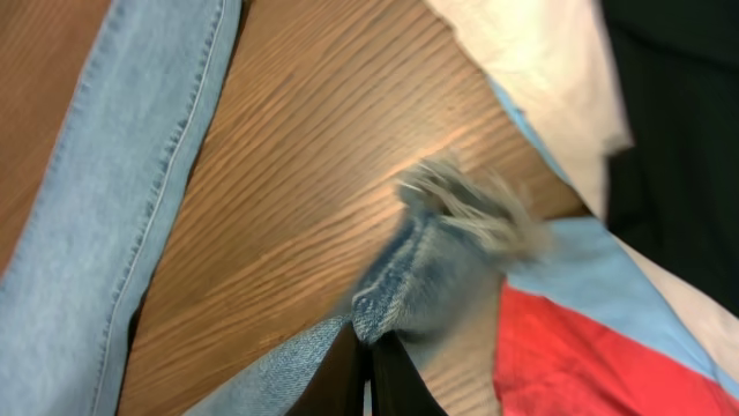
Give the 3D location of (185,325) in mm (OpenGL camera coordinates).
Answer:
(-186, -122, -383)

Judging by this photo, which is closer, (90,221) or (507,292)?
(507,292)

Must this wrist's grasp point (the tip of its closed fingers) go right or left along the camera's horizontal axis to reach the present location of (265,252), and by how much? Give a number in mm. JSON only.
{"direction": "left", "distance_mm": 94}

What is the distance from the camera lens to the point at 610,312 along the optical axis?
0.265 m

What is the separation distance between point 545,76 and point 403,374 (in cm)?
24.9

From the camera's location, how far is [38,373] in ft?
1.479

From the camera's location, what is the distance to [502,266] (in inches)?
11.10

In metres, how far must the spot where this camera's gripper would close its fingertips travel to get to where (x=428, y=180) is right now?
0.216

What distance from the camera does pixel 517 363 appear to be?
29.2 centimetres

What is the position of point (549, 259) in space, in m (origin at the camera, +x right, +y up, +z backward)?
(0.133, -0.038, -0.271)

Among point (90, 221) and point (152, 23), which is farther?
point (90, 221)

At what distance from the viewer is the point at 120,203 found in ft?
1.277

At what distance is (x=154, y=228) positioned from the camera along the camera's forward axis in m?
0.381

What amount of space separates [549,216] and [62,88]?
492 millimetres

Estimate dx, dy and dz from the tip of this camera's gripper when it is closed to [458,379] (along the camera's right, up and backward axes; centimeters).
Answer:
(7.8, -10.9, -21.6)

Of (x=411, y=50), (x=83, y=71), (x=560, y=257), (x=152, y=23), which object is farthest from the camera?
(x=83, y=71)

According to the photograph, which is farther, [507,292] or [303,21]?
[303,21]

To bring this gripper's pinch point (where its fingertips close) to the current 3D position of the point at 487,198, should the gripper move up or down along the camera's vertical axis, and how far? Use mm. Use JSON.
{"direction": "up", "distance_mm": 41}

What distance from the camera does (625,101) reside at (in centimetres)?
23.6

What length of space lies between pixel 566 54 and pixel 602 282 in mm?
159

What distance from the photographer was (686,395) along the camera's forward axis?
0.859 feet

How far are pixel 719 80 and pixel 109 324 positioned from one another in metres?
0.562

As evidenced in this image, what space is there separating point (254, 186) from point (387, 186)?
12.5cm

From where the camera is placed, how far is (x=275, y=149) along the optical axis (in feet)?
1.097

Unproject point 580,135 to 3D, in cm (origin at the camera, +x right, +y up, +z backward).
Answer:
(14.4, 4.8, -25.0)

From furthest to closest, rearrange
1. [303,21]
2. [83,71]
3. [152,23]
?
[83,71]
[152,23]
[303,21]

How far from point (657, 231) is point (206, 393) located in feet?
1.378
